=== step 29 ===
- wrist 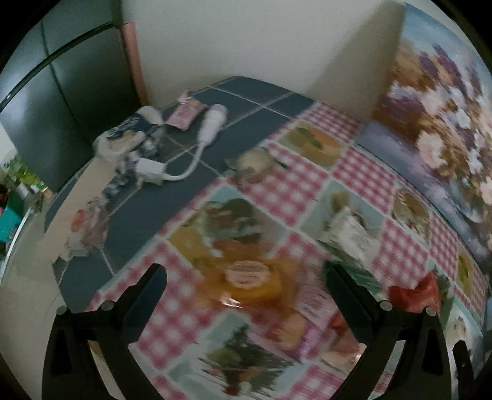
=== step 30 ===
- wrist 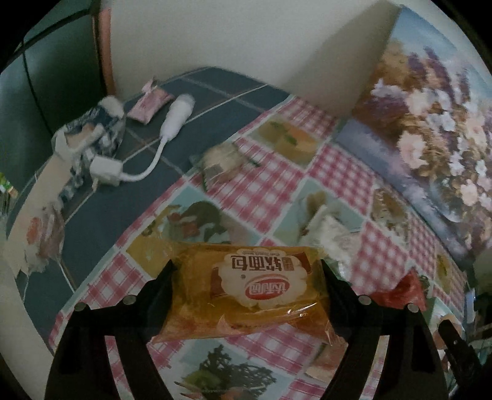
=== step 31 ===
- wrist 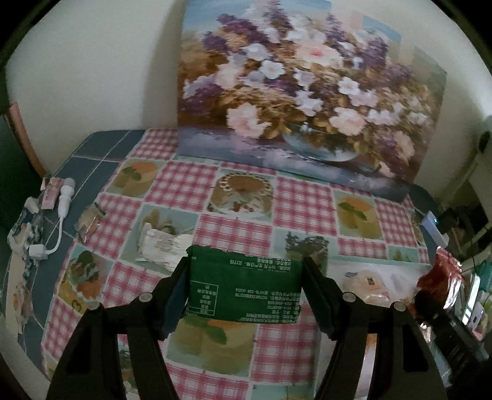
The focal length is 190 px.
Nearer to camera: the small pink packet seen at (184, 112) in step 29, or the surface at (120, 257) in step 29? The surface at (120, 257) in step 29
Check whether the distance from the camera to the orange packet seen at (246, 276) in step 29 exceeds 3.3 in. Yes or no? Yes
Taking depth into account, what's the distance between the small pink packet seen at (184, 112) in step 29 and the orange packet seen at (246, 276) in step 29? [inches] 13.3 in
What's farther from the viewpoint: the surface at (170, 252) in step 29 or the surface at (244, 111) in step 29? The surface at (244, 111) in step 29
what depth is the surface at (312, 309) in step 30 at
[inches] 3.2 in
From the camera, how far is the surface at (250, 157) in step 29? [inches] 11.0 in
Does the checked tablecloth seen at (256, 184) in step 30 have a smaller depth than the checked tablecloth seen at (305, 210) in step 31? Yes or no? Yes
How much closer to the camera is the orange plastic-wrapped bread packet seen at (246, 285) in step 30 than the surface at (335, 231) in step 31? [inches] 9.3 in
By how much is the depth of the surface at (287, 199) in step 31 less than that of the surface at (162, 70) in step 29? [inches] 15.7 in
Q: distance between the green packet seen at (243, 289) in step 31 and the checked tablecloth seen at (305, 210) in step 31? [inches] 10.8 in
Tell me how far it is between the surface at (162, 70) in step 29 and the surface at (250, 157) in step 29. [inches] 37.9 in
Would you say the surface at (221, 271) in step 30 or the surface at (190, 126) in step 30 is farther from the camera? The surface at (190, 126) in step 30
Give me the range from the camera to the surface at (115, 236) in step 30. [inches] 7.4 in
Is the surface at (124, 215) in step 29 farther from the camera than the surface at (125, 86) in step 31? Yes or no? No
